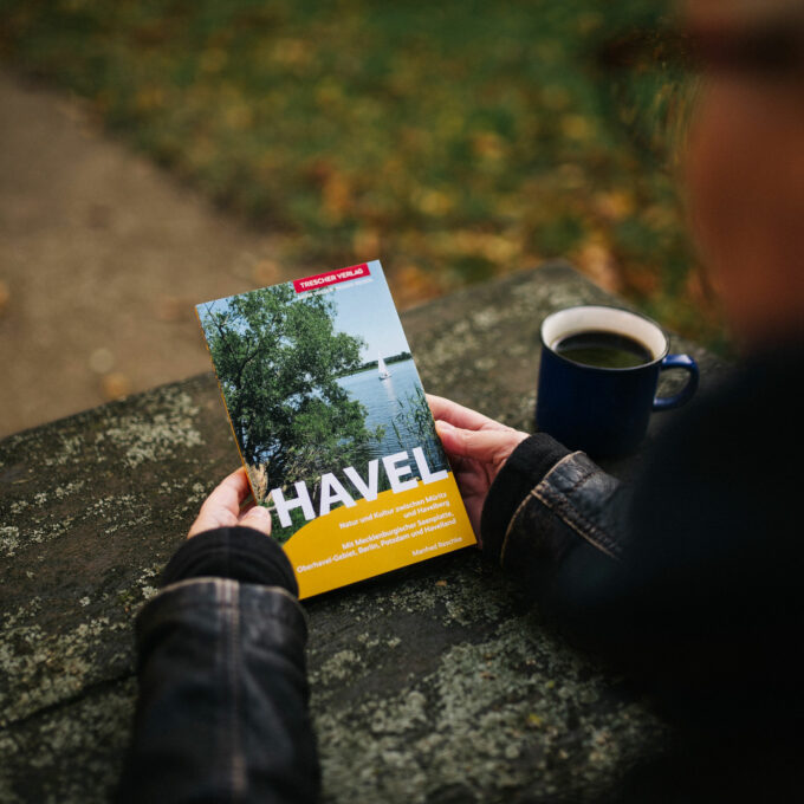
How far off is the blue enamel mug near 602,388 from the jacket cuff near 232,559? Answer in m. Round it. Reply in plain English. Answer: It's about 0.28 meters.
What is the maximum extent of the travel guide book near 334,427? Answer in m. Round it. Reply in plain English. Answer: I'd guess 0.21 meters.
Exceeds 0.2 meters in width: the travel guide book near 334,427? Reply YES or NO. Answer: NO
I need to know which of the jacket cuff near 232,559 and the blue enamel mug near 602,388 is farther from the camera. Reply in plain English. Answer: The blue enamel mug, it's more distant.
